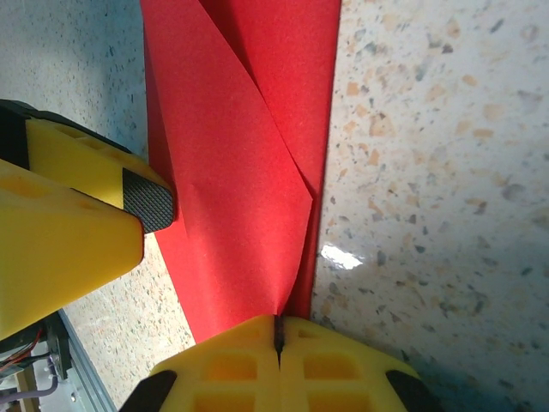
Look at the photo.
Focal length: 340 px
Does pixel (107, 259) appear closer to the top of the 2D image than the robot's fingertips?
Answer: Yes
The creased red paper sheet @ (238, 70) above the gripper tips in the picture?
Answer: Yes
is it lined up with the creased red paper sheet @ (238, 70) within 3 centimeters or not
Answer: No
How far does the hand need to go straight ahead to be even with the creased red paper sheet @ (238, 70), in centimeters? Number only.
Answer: 2.7
